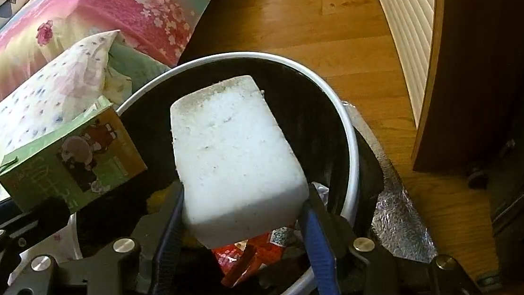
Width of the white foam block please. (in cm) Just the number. 4.5
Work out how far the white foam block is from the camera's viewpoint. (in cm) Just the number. 10.8
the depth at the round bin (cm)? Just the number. 20.0
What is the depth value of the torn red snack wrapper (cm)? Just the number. 19.8
